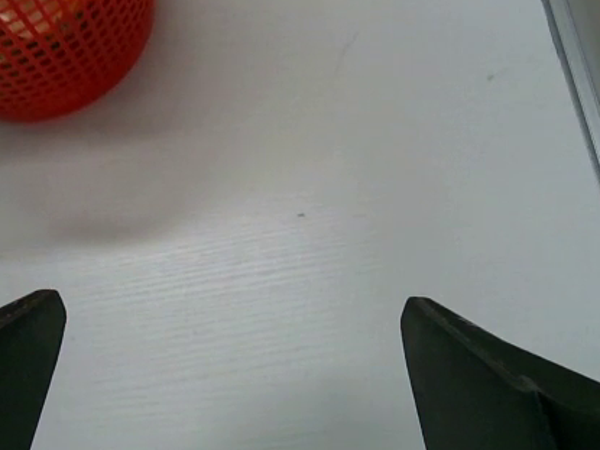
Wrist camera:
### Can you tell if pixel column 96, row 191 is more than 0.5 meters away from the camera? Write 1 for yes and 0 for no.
0

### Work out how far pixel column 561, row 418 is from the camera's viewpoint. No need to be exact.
Pixel column 561, row 418 sits about 7 centimeters away.

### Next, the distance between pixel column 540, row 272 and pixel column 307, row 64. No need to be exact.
About 21 centimeters, straight-line.

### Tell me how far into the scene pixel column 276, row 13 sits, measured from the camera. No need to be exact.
It's roughly 42 centimeters from the lens.

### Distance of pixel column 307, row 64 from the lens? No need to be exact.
40 centimeters.

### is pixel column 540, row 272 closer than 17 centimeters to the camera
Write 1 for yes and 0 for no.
0

